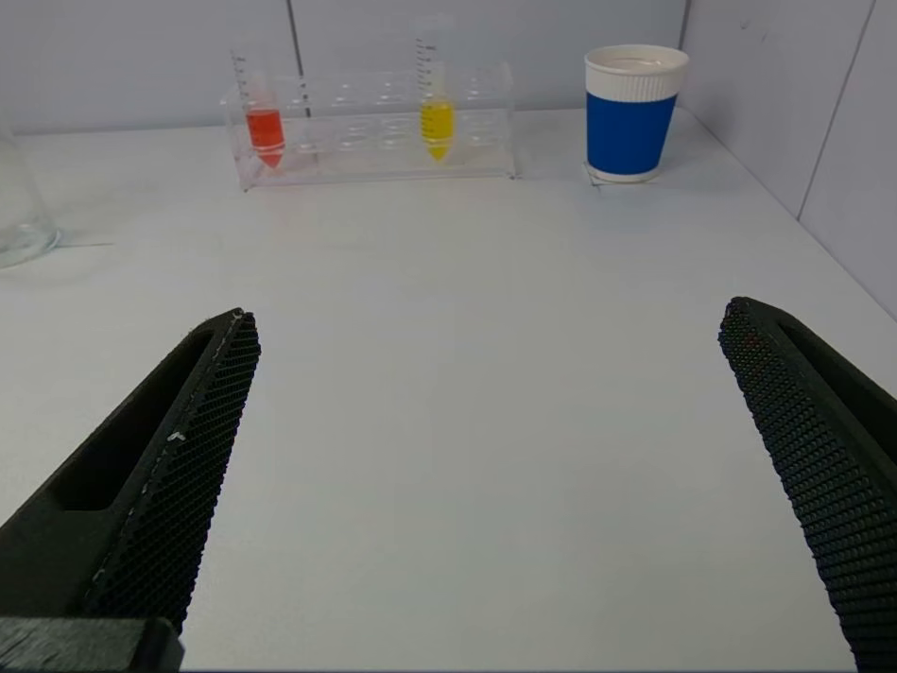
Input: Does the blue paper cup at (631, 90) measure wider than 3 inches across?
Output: No
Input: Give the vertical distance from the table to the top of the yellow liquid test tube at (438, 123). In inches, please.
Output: 2.3
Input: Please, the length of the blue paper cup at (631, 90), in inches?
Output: 4.3
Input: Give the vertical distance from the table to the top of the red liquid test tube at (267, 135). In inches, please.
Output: 2.3
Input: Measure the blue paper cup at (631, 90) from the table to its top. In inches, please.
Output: 3.5
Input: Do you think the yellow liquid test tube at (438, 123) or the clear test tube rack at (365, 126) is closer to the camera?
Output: yellow liquid test tube
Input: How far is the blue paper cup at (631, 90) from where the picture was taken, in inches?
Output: 17.6
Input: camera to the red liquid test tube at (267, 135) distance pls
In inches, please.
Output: 20.1
